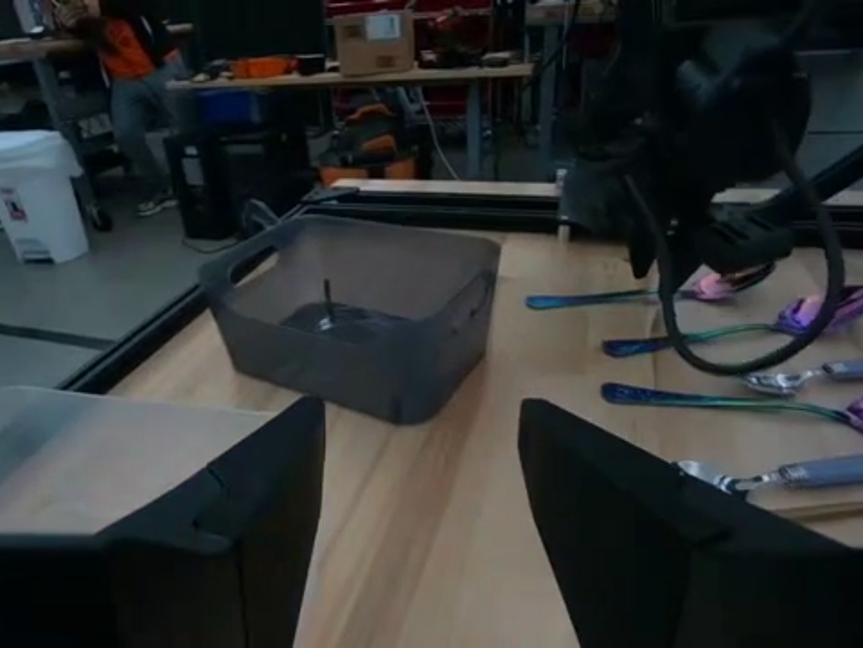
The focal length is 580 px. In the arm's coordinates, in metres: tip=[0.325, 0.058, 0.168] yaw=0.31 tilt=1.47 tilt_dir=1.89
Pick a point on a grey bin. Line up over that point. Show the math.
Grey bin: pixel (347, 324)
Going straight down, the gripper lands: below the image
Gap right in the image ≈ -0.048 m
Gap up in the image ≈ 0.360 m
Image right, in the arm's axes = (cos(yaw), sin(yaw)) = (cos(0.31), sin(0.31)) = (0.952, 0.305)
Image up, in the arm's axes = (-sin(yaw), cos(yaw)) = (-0.305, 0.952)
Move = gap right × image right + gap up × image up = -0.048 × (0.952, 0.305) + 0.360 × (-0.305, 0.952) = (-0.155, 0.328) m
New position = tip + move = (0.325, 0.058) + (-0.155, 0.328) = (0.170, 0.386) m
Length of the move = √((-0.155)² + 0.328²) = 0.363 m
Lined up before the move (within 0.02 m)? 0.363 ≥ 0.02, so no
